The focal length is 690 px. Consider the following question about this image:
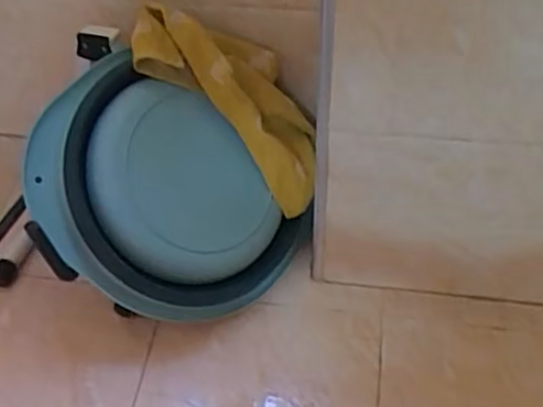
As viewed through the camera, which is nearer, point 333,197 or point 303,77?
point 333,197

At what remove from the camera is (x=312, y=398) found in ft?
2.771

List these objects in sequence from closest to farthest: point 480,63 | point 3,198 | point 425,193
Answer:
1. point 480,63
2. point 425,193
3. point 3,198

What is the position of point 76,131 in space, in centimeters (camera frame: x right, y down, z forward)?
(-23.4, -8.6, 81.3)

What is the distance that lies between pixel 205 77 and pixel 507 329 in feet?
1.665

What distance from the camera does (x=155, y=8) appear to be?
86.4cm

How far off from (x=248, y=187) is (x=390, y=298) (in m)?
0.258

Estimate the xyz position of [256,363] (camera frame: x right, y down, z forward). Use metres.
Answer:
(-0.020, 0.201, 0.872)

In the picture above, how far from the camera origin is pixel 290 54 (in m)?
0.942

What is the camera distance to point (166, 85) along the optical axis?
2.813 ft

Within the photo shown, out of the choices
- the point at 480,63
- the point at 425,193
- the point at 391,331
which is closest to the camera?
the point at 480,63

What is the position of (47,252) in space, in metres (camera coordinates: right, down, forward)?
(-0.259, 0.057, 0.789)

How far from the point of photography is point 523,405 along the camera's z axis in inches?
32.88

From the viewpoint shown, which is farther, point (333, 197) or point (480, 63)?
point (333, 197)

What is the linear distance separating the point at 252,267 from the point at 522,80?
1.327 feet

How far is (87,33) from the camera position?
889 millimetres

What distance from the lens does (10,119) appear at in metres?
1.119

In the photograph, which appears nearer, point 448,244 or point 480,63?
point 480,63

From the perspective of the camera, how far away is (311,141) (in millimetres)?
974

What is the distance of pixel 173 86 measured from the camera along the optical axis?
0.859 metres

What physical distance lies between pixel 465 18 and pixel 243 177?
1.151ft

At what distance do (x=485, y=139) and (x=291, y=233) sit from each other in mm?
305

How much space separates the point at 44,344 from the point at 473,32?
0.648 meters
